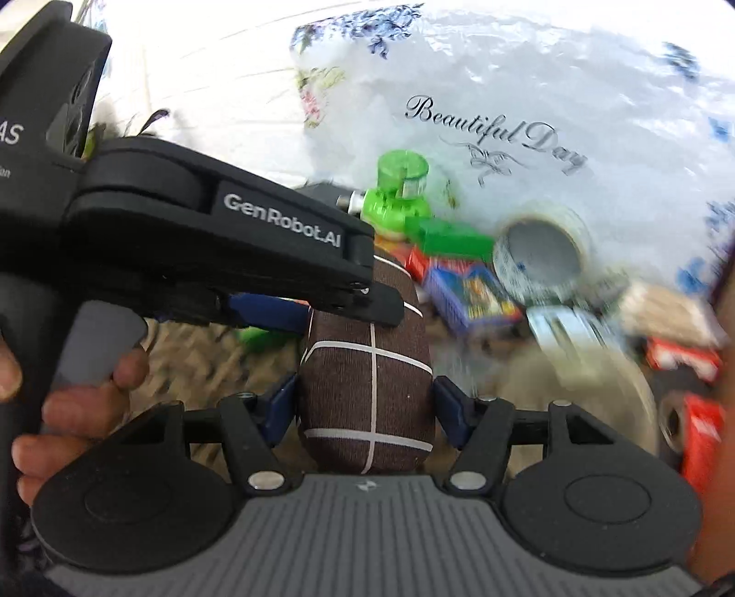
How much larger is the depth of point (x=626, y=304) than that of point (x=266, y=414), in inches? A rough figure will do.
around 4 inches
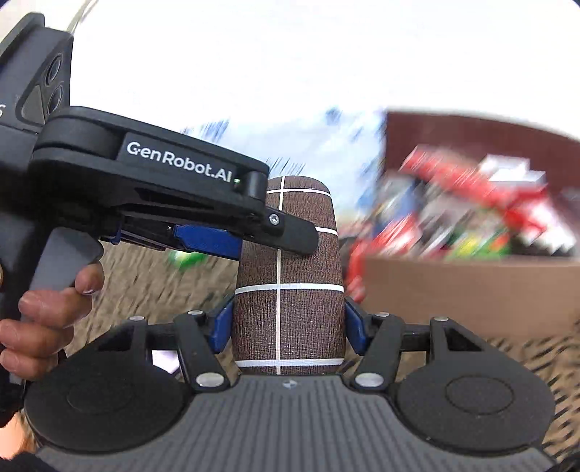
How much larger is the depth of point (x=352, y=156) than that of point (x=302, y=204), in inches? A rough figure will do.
around 13 inches
